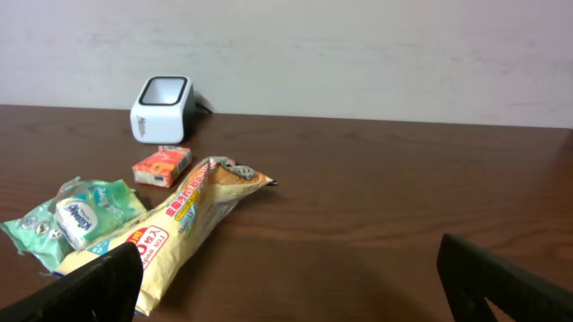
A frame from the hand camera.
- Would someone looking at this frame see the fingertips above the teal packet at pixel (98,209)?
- no
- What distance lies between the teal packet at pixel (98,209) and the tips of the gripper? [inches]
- about 10.6 inches
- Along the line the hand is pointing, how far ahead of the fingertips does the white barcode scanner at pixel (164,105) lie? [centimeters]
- about 39.8 centimeters
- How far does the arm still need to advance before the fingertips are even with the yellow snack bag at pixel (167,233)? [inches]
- about 4.5 inches
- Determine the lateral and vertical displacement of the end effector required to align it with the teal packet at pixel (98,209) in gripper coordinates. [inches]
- left 7.3 inches, down 3.7 inches
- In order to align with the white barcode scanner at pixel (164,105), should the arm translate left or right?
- left
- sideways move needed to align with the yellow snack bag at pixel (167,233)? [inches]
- left 3.7 inches
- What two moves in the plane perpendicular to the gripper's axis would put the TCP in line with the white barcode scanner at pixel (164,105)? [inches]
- left 7.9 inches, down 1.8 inches
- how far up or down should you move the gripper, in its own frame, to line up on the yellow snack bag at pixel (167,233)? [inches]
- down 3.1 inches
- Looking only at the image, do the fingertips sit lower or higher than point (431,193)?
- lower
